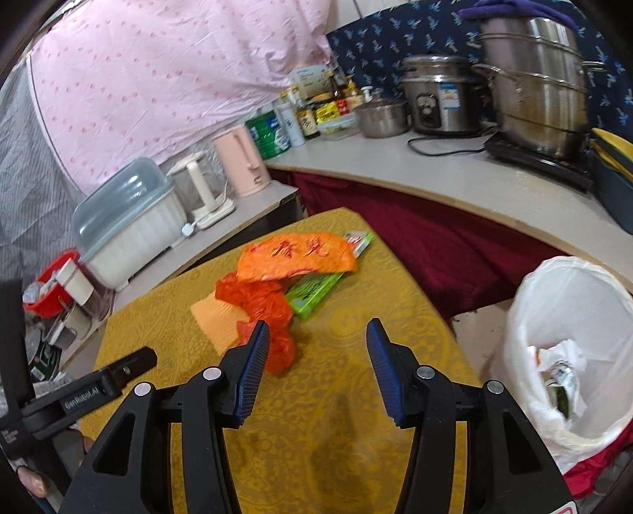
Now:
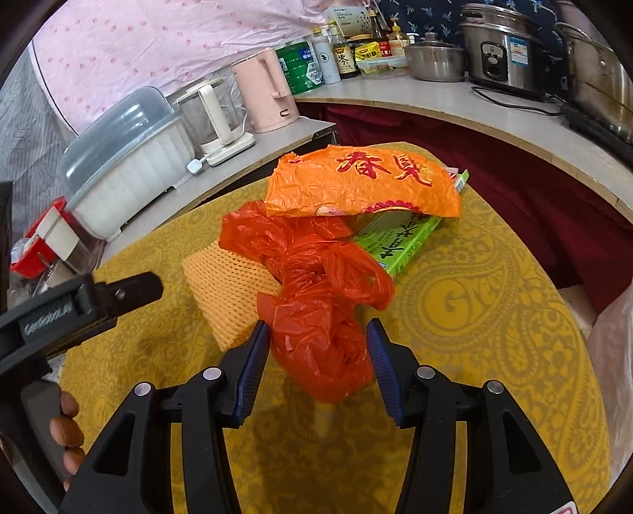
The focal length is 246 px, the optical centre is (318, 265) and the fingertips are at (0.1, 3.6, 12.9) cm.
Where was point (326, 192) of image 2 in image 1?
[266, 268]
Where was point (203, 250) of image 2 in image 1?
[203, 299]
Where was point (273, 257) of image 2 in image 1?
[245, 303]
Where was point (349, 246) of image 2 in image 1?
[277, 295]
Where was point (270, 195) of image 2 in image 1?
[239, 271]
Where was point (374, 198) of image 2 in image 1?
[290, 269]
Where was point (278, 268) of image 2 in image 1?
[248, 308]
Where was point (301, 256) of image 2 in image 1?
[257, 301]
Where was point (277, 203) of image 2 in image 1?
[243, 275]
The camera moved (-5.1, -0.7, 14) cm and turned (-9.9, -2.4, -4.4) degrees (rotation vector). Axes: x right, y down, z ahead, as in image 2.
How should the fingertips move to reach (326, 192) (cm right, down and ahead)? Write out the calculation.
Same point in image 1: (266, 268)
Lens distortion: small
With the camera's turn undone = (266, 268) rotated by (9.9, 2.4, 4.4) degrees = (278, 222)
Parallax in x = 278 − 326 = -48 px
Pixels from centre = 278 − 318 = -40 px
Depth = (focal length × move right − pixels from centre × move ahead) ÷ parallax = (246 × (-5.1) − (-40) × 14) ÷ (-48) = (-1254.6 − (-560)) ÷ (-48) = -694.6 ÷ (-48) = 14.5 cm
Right of the camera = (x − centre x) × depth ÷ focal length = (326 − 318) × 14.5 ÷ 246 = 0.5 cm
Down from the camera = (y − centre y) × depth ÷ focal length = (192 − 265) × 14.5 ÷ 246 = -4.3 cm
Offset = (right, down, depth) − fingertips = (0.5, -4.3, 14.5) − (0.1, 3.6, 12.9) = (0.4, -7.9, 1.6) cm
Is that point where the fingertips would close? no
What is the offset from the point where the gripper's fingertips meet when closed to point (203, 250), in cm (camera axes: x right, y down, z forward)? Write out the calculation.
Same point in image 1: (203, 299)
Lens distortion: too large to triangulate
Estimated depth ≈ 24.2 cm
Right of the camera ≈ -12.2 cm
Down from the camera ≈ -1.6 cm
Offset = (right, down, depth) − fingertips = (-12.2, -1.6, 24.2) − (0.1, 3.6, 12.9) = (-12.3, -5.2, 11.3) cm
Is that point where the fingertips would close? no
